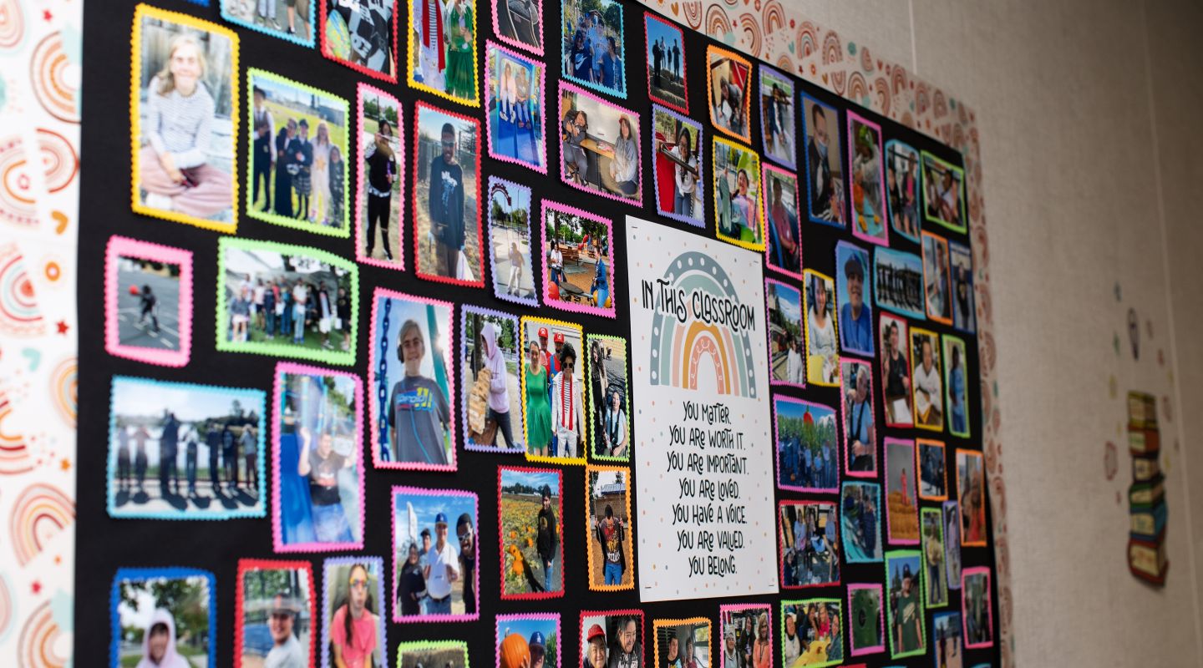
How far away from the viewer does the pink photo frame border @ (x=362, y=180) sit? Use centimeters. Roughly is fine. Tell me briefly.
About 181 cm from the camera.
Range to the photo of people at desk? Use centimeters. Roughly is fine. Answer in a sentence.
That's 208 cm.
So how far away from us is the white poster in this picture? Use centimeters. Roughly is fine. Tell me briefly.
Roughly 216 cm.
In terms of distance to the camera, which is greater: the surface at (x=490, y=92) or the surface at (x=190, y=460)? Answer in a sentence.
It would be the surface at (x=490, y=92).
